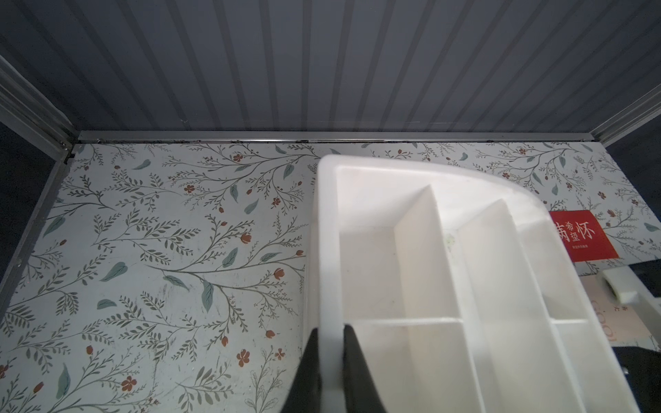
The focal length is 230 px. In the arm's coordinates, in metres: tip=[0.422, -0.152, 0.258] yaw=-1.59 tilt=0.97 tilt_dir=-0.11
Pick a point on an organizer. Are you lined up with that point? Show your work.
Organizer: pixel (439, 265)
Going straight down, the gripper lands at: (330, 336)
Gap right in the picture ≈ 0.072 m
Gap up in the picture ≈ 0.036 m
Picture right, in the arm's axes = (cos(yaw), sin(yaw)) = (cos(-1.59), sin(-1.59)) = (-0.019, -1.000)
Picture up, in the arm's axes = (-sin(yaw), cos(yaw)) = (1.000, -0.019)
Move = gap right * picture right + gap up * picture up = 0.072 * (-0.019, -1.000) + 0.036 * (1.000, -0.019) = (0.035, -0.073) m
Target = tip + move = (0.422, -0.152) + (0.035, -0.073) = (0.457, -0.225) m
Distance to move = sqrt(0.035^2 + (-0.073)^2) = 0.081 m
Lined up (within 0.02 m)? 0.081 >= 0.02, so no
